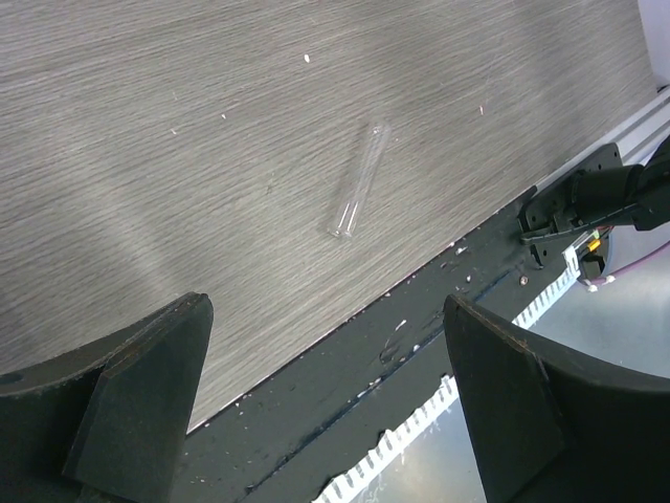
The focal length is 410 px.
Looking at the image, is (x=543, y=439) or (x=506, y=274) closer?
(x=543, y=439)

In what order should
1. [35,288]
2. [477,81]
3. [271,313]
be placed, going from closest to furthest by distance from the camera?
[35,288] → [271,313] → [477,81]

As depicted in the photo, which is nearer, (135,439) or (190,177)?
(135,439)

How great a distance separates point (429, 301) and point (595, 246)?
0.275 meters

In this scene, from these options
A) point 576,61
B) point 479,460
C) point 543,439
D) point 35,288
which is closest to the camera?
point 543,439

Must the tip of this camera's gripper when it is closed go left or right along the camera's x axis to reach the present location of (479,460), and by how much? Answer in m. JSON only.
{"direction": "right", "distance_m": 0.044}

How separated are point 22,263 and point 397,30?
1.042ft

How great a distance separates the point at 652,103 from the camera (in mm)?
565

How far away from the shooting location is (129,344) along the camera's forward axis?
0.308 ft

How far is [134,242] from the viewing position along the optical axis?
24.7cm

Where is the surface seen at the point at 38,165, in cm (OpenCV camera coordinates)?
(-16.3, -4.9, 22.3)

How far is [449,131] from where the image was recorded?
1.224 feet

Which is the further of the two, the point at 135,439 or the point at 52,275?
the point at 52,275

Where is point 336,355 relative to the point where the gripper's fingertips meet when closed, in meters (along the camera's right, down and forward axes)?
(0.004, 0.060, 0.168)

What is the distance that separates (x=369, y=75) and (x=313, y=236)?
13.9 centimetres

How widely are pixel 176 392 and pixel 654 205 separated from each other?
428 mm

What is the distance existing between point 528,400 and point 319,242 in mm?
231

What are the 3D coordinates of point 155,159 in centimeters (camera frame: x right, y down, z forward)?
(-11.1, -5.8, 25.2)

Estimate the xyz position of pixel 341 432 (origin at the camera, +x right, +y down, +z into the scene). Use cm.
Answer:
(0.4, 13.8, 31.8)

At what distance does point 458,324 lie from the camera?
0.134 metres

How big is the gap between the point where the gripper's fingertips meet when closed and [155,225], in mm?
154

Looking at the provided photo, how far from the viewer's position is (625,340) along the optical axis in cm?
53.0

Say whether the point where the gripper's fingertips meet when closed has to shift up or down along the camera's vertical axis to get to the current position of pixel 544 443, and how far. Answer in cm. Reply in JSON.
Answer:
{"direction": "down", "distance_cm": 1.9}

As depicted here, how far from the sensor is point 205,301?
14.4 cm

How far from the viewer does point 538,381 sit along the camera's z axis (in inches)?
3.25

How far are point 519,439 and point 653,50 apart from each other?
70.4cm

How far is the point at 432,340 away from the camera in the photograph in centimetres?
36.3
